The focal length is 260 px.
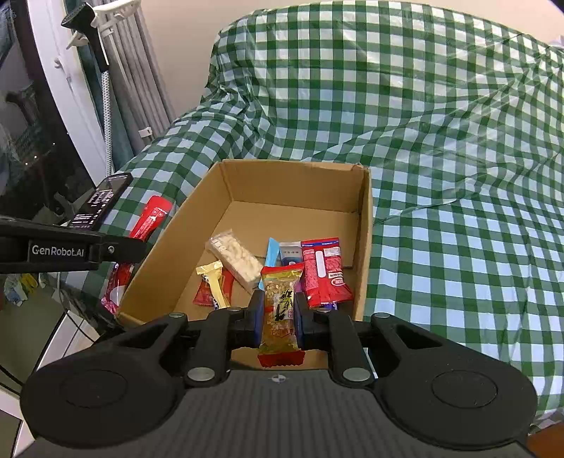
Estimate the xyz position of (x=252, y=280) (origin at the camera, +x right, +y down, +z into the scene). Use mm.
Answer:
(-38, 65, 380)

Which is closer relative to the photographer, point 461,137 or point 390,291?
point 390,291

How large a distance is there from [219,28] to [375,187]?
76.0 centimetres

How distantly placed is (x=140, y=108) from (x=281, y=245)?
763 mm

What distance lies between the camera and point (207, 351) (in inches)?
2.63

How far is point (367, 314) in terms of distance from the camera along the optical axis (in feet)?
1.20

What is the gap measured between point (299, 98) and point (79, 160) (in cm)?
95.4

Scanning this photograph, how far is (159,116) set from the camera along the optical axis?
933 mm

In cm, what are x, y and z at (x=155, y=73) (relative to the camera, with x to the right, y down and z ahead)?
(-50.8, -66.8, 84.8)

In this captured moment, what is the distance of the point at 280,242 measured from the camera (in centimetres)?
45.3

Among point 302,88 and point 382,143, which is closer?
point 382,143

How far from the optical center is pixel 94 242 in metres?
0.13

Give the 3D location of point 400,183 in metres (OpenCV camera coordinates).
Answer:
(0.276, -0.121, 0.550)

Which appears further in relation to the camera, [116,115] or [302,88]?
[116,115]

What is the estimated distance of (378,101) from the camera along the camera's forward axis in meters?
0.57

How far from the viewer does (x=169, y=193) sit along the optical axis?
433 millimetres

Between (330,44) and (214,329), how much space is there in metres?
0.71

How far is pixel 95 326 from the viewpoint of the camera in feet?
1.16

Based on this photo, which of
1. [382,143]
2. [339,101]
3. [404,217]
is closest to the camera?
[404,217]

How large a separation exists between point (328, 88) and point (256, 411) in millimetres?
711

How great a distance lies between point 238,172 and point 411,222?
353mm

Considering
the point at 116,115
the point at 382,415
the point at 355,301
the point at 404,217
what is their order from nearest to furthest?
1. the point at 382,415
2. the point at 355,301
3. the point at 404,217
4. the point at 116,115

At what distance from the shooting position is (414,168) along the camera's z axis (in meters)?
0.55
